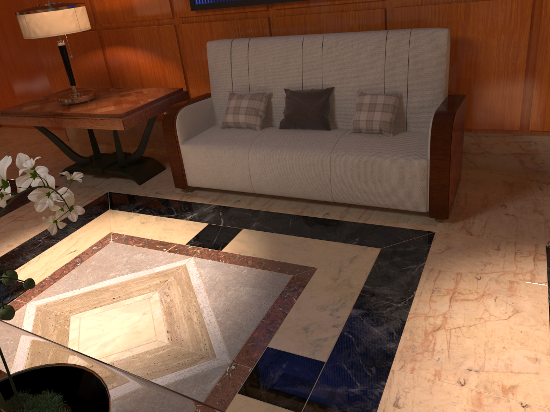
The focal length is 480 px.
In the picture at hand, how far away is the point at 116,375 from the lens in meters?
1.15

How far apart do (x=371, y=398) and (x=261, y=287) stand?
774mm

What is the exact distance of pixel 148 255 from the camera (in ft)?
8.51

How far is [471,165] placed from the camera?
10.3 feet

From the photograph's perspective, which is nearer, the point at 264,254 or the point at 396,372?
the point at 396,372

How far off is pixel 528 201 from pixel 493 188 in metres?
0.23

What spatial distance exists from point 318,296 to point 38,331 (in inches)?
49.2

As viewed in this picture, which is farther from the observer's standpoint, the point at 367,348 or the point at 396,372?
the point at 367,348

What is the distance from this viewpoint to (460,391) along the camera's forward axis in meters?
1.57

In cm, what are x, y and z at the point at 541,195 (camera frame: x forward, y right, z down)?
(270, 151, 5)

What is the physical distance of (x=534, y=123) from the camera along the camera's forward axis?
9.21 feet

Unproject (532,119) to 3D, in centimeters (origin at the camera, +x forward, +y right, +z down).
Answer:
(281, 152, -40)

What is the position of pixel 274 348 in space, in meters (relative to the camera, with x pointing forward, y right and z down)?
(1.85, 0.00, 0.63)

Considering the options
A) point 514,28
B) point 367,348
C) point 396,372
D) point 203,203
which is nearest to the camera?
point 396,372

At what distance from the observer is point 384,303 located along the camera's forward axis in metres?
2.02

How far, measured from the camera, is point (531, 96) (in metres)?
2.78

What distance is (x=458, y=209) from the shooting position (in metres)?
2.66

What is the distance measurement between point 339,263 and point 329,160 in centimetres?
62

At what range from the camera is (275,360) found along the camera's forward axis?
5.88 ft

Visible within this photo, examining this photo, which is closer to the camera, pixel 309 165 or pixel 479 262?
pixel 479 262

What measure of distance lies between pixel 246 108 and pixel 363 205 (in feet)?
3.26

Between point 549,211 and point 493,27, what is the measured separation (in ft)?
3.52

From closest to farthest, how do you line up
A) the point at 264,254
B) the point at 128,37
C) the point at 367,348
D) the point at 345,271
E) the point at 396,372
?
the point at 396,372 → the point at 367,348 → the point at 345,271 → the point at 264,254 → the point at 128,37
